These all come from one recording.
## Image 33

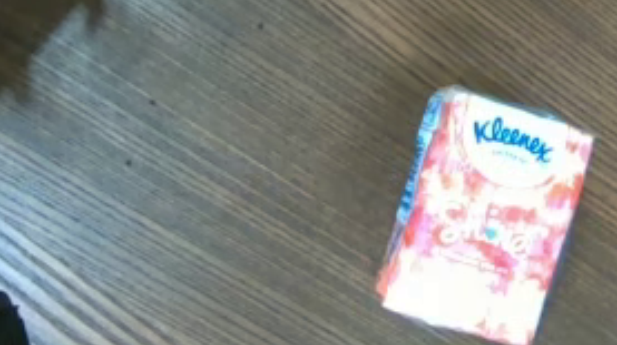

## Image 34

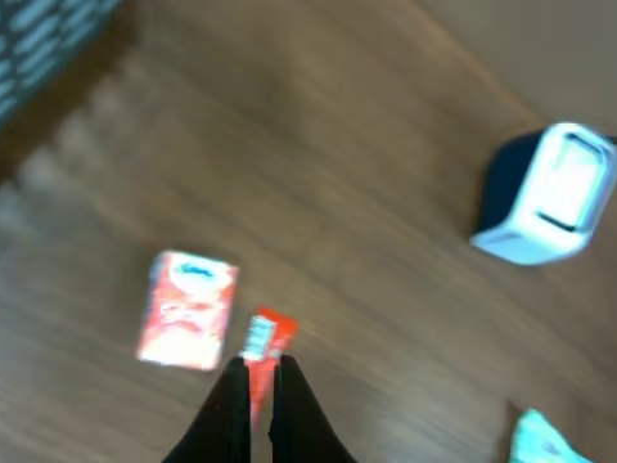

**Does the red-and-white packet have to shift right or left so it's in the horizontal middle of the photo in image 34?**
Right.

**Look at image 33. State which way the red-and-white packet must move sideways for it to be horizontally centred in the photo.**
Left.

